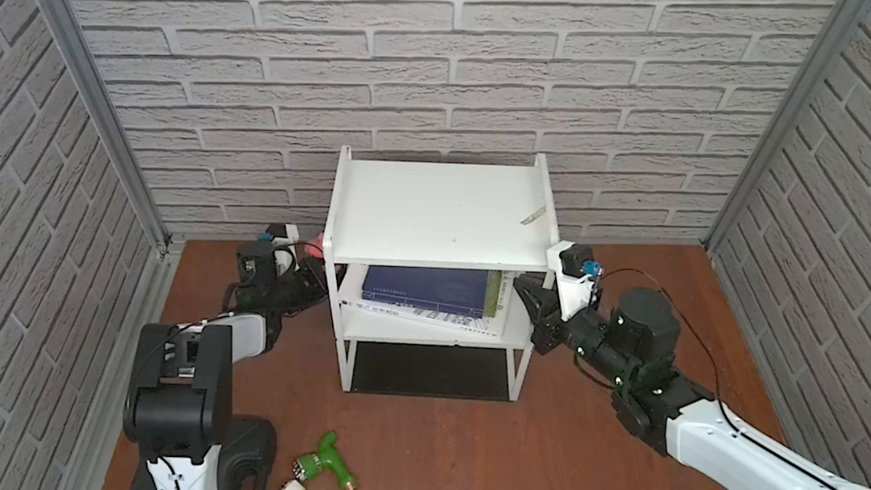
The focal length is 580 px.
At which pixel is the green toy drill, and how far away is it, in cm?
(307, 467), 88.4 cm
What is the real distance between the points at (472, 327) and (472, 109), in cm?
41.3
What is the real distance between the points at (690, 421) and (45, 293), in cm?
89.1
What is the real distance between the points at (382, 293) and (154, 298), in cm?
54.6
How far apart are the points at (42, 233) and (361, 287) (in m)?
0.481
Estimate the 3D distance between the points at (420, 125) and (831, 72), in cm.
66.7
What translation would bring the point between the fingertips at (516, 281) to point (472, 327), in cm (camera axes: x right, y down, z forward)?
-5.4, 6.7, 6.1
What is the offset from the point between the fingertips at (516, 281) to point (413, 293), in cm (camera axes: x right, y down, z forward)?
-14.2, 1.6, 7.3
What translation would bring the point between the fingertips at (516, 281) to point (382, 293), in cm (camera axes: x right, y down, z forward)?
-18.9, 1.7, 7.5
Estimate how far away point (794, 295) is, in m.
1.016
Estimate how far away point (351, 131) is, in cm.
106.3
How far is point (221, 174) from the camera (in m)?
1.145
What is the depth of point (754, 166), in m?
1.090
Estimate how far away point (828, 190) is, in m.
0.934
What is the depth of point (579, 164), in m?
1.123
